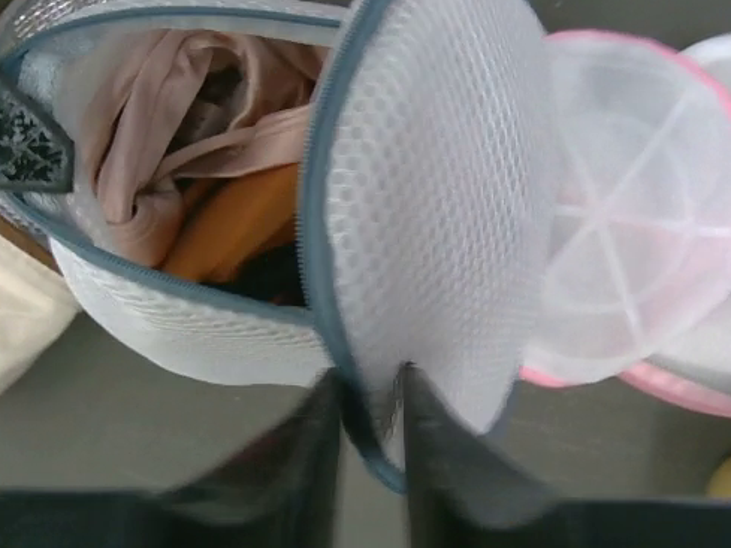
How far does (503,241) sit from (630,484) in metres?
0.214

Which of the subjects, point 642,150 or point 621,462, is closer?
point 642,150

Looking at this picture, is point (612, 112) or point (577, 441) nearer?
point (612, 112)

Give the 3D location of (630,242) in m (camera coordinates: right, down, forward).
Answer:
(0.120, -0.014, 0.262)

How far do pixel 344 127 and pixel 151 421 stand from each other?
0.931ft

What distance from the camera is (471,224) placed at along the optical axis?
0.151m

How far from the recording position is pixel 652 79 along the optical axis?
267 mm

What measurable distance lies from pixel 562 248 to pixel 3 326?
0.844ft

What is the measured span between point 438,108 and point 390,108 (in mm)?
17

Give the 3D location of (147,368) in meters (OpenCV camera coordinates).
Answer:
(-0.129, 0.056, 0.349)

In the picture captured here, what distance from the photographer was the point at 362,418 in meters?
0.131

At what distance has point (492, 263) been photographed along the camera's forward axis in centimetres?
16.0

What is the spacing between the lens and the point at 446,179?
0.468 ft

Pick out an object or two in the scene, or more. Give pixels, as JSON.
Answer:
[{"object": "bra", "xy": [148, 130]}]

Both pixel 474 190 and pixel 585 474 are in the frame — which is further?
pixel 585 474

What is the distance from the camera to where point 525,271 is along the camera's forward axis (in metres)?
0.179

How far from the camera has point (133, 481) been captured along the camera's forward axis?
13.67 inches

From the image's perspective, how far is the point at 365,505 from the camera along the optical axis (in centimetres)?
32.7
